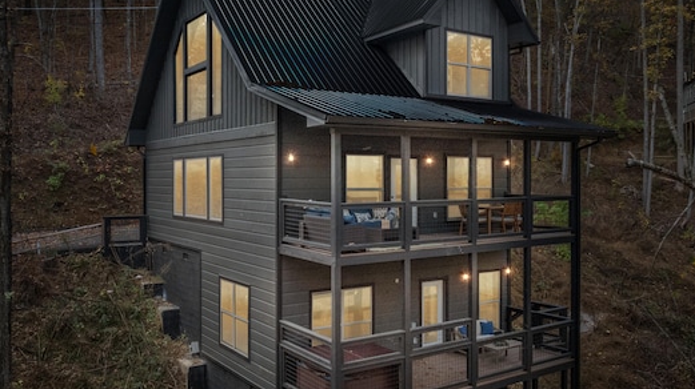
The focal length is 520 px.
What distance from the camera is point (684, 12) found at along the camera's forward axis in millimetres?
25073

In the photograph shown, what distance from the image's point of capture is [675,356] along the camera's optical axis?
1774cm

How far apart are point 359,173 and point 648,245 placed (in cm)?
1855

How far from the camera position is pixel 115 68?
32.1m

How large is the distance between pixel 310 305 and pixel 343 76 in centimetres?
540

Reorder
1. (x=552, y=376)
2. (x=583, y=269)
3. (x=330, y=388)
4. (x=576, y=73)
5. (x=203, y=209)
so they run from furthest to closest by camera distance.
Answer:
(x=576, y=73)
(x=583, y=269)
(x=552, y=376)
(x=203, y=209)
(x=330, y=388)

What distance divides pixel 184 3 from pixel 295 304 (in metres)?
9.27

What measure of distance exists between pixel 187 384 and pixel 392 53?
10003mm

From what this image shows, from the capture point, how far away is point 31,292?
13510mm

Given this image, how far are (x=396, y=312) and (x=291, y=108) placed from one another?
581 centimetres

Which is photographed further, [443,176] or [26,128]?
[26,128]

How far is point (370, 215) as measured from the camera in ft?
38.1

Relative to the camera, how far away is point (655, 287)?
2179 cm

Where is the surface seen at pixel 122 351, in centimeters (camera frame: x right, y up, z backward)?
(-546, -379, -1259)

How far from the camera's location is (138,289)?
1534 centimetres

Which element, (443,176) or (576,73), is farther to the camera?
(576,73)

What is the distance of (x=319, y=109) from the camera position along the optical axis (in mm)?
9034

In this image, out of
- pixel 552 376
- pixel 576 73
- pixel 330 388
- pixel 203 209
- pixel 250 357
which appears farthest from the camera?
pixel 576 73

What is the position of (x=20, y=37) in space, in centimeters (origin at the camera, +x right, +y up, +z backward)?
(-2117, 1015, -3300)

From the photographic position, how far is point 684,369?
17.0 meters

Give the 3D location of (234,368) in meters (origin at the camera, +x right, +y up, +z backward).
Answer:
(-2.70, -4.13, -12.46)

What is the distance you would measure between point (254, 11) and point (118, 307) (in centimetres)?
848

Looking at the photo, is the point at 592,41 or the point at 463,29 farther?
the point at 592,41
